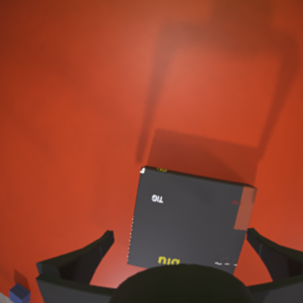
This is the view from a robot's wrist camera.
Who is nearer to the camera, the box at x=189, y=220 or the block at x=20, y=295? box
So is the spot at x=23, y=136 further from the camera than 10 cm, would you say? Yes
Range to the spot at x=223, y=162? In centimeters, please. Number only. 18.8
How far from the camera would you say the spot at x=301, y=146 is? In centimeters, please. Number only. 17.6
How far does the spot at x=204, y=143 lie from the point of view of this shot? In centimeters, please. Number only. 19.1
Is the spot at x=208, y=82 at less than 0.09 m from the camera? No
